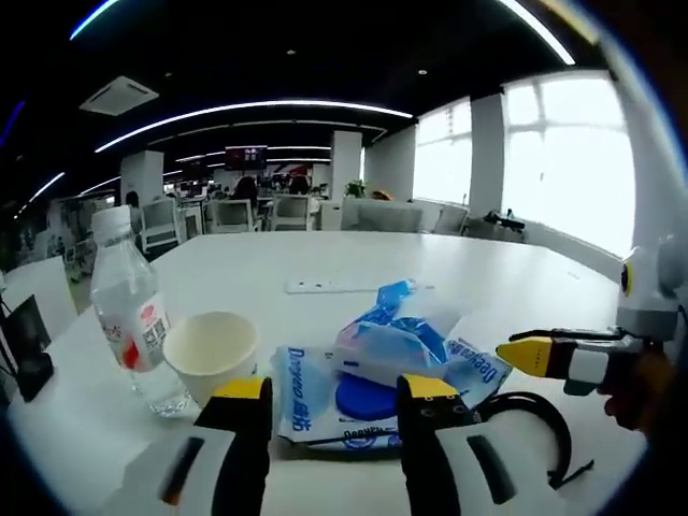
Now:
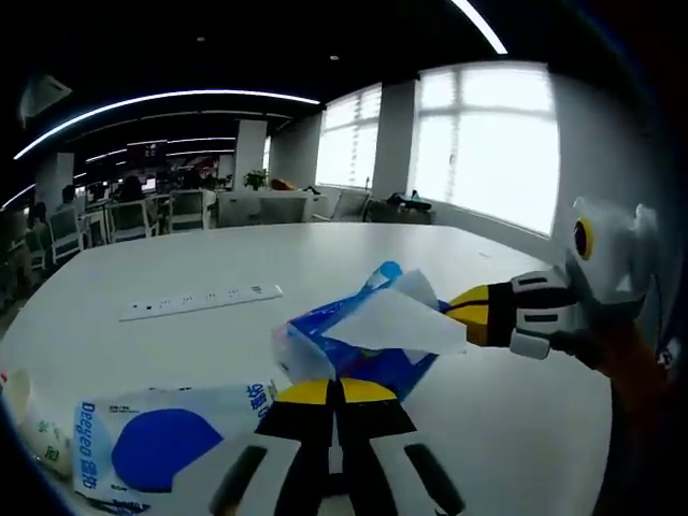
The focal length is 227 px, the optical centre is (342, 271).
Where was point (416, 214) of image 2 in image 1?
[511, 233]
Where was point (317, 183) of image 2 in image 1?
[415, 197]
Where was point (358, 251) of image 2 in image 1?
[475, 261]
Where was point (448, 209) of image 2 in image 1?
[541, 229]
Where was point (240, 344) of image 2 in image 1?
hidden
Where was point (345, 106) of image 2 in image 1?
[437, 121]
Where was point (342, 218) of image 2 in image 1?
[443, 232]
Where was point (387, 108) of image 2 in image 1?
[478, 123]
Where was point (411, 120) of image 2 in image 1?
[502, 137]
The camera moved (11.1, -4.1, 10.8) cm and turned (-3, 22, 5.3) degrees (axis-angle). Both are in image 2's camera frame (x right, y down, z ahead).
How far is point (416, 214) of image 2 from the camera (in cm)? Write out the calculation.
Same point in image 1: (511, 233)
Lens distortion: too large to triangulate
Estimated depth ≈ 203.8 cm
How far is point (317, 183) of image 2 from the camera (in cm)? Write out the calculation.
Same point in image 1: (415, 197)
Lens distortion: small
Corrected for the turn = (415, 197) rotated by (3, -22, -5.3) degrees = (319, 185)
Shift in x = 319 - 317 = 2 px, too small to triangulate
Estimated depth ≈ 390.6 cm
